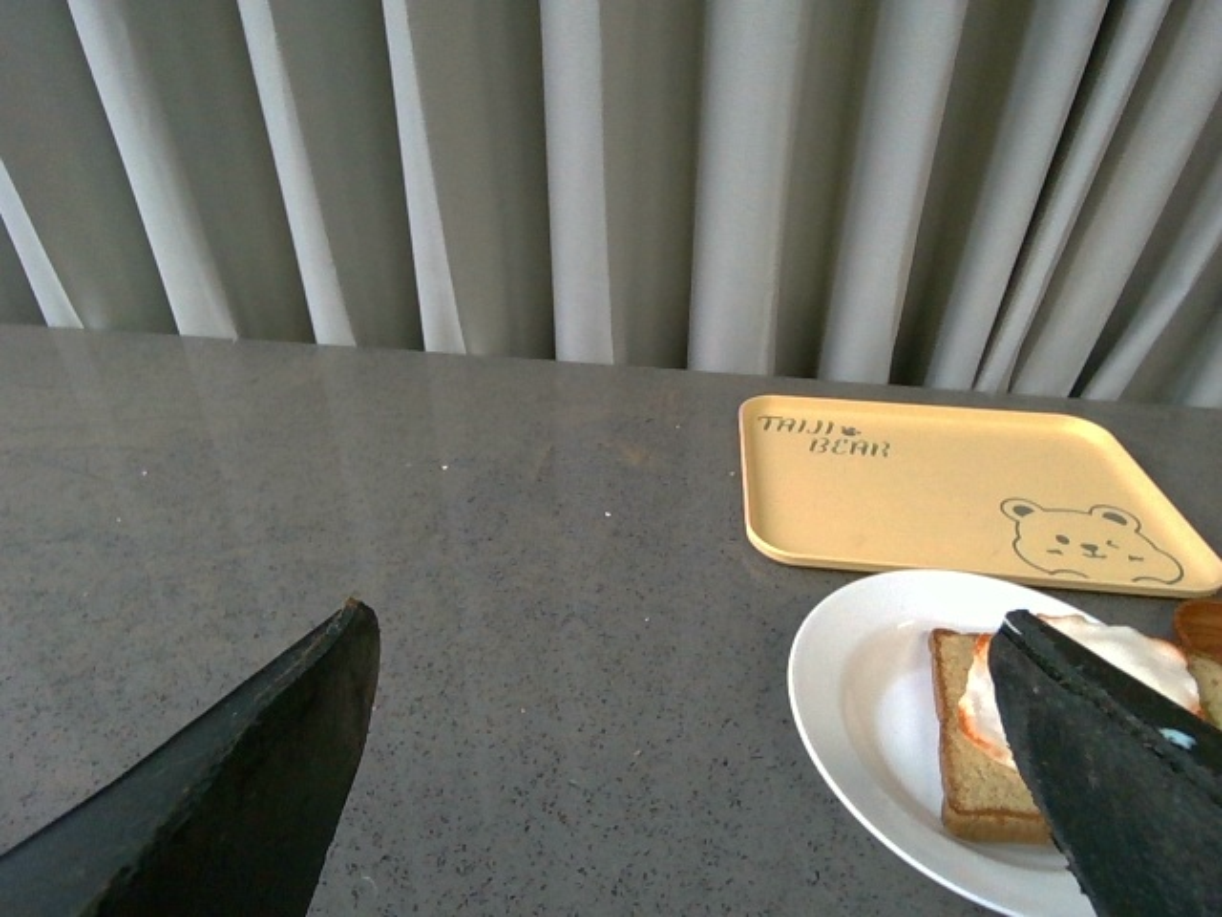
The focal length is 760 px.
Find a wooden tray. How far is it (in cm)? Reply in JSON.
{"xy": [854, 486], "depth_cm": 56.9}
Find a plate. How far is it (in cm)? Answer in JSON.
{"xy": [860, 658], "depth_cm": 40.2}
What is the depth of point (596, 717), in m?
0.385
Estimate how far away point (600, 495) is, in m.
0.559
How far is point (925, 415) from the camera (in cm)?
65.4
